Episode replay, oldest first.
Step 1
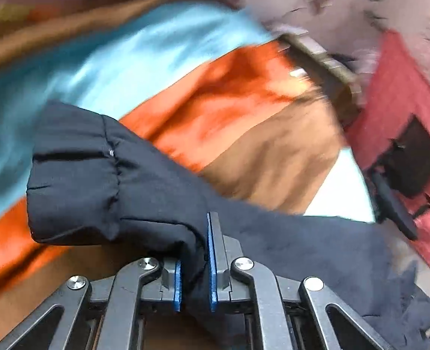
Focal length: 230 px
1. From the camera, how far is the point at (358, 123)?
1.389 m
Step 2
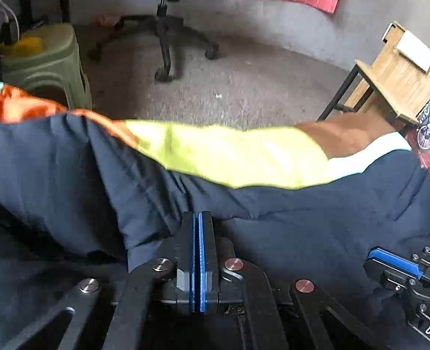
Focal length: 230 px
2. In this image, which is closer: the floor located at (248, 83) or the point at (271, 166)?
The point at (271, 166)
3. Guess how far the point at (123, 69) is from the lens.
0.926 m
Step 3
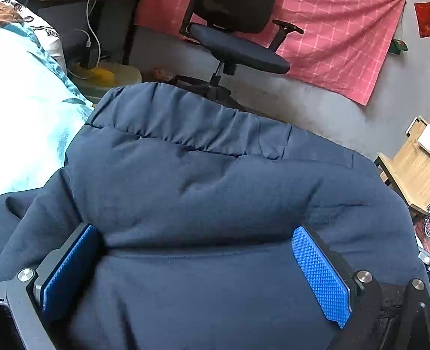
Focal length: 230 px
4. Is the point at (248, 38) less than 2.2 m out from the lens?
Yes
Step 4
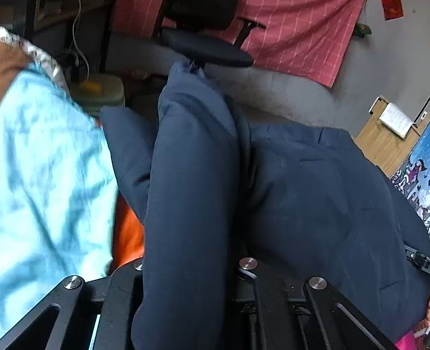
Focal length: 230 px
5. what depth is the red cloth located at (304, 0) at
1.230 m
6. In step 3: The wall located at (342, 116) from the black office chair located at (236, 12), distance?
1.205 m
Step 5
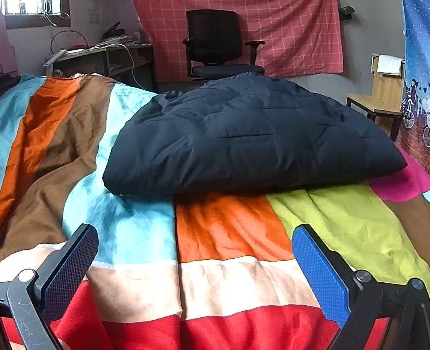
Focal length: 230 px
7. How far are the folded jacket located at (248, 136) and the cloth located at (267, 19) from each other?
1.865 m
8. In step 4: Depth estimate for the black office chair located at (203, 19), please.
1.182 m
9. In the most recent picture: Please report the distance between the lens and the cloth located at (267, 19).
1.644 m
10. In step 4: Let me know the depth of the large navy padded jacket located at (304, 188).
0.209 m
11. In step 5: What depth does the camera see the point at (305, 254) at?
0.099 m
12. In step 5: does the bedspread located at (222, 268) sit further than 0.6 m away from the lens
No
